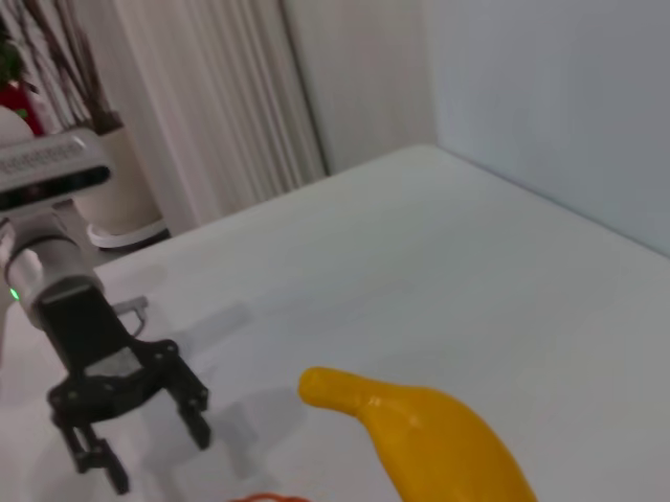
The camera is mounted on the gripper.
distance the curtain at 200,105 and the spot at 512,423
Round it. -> 1.5 m
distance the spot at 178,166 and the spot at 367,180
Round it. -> 1.1 m
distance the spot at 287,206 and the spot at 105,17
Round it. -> 1.2 m
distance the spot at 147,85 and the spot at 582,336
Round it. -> 1.5 m
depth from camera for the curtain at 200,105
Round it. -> 1.8 m
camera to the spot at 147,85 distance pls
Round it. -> 1.7 m
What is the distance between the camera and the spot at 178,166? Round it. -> 1.9 m
